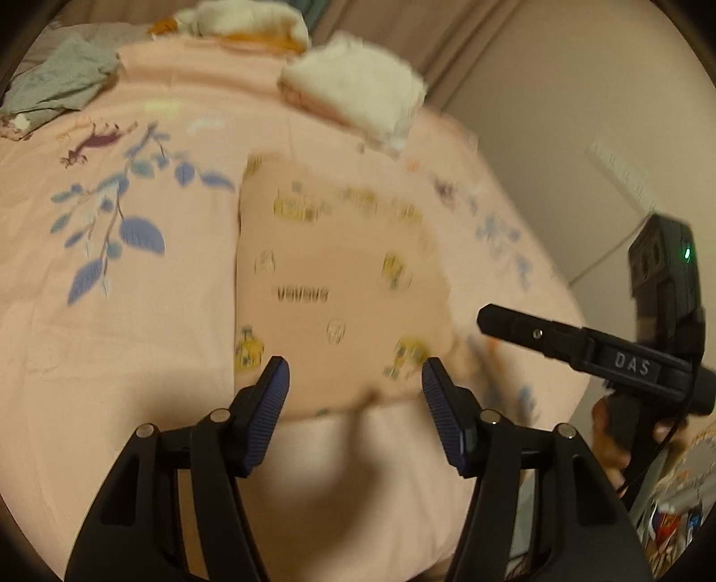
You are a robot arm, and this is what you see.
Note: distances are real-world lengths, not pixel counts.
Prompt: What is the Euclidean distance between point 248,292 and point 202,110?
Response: The segment joining point 248,292 and point 202,110 has a length of 363 millimeters.

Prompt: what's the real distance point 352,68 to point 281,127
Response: The distance separating point 352,68 and point 281,127 is roughly 223 millimeters.

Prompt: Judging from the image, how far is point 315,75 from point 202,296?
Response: Measured point to point, point 315,75 and point 202,296 are 479 millimeters apart.

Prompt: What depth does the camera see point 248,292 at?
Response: The camera is separated from point 248,292 by 180 millimeters.

